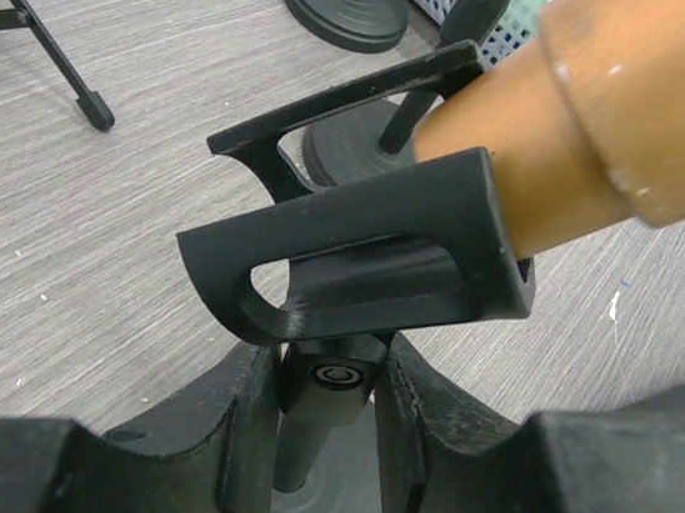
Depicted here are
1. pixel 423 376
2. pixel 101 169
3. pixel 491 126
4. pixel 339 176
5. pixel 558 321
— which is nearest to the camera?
pixel 491 126

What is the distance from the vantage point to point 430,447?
0.216 ft

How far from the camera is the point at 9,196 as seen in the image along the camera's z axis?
275 millimetres

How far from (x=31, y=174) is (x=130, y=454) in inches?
11.52

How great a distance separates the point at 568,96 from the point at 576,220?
0.02 meters

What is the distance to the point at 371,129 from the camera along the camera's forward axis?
37.6 centimetres

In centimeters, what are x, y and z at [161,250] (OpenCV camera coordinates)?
(-9.8, -0.3, 29.1)

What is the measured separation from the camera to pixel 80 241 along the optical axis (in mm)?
277

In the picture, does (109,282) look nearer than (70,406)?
No

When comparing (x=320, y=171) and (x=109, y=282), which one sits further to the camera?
(x=320, y=171)

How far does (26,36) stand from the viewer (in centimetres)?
33.1

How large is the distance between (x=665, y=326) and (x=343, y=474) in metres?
0.30

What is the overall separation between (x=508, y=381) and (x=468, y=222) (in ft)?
0.95

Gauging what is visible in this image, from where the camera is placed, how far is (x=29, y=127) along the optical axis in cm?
30.0

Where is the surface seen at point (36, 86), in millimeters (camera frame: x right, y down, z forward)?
(-180, -100, 315)

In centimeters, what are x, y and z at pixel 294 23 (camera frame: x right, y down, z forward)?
(-3.9, -18.7, 43.4)

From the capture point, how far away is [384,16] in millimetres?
456

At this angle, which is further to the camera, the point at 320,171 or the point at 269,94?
the point at 269,94

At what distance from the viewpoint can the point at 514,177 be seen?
67mm

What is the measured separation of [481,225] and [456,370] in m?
0.27

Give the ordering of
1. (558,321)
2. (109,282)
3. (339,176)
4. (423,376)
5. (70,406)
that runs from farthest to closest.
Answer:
(558,321), (339,176), (109,282), (70,406), (423,376)

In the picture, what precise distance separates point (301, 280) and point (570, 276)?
35.5 centimetres

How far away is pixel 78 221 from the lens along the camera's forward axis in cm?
28.2
